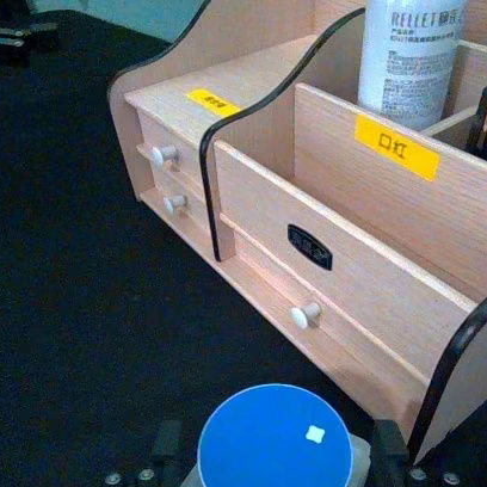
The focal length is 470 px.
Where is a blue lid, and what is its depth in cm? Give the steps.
Location: (273, 448)
Endpoints: (198, 457), (351, 457)
Size in pixels = 351 − 198 = 153 px
Physical size ≈ 5.1 cm
Distance from the camera = focal length × physical size ÷ size in pixels = 470 × 5.1 ÷ 153 = 15.7 cm
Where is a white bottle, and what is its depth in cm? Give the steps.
Location: (411, 38)
Endpoints: (363, 58), (452, 66)
Size in pixels = √((452 − 363)² + (66 − 58)²) = 89 px
Physical size ≈ 4.2 cm
Distance from the camera = focal length × physical size ÷ size in pixels = 470 × 4.2 ÷ 89 = 22.2 cm
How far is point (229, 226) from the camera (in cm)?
27.7
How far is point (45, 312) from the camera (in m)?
0.292
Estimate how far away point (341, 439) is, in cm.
16.0
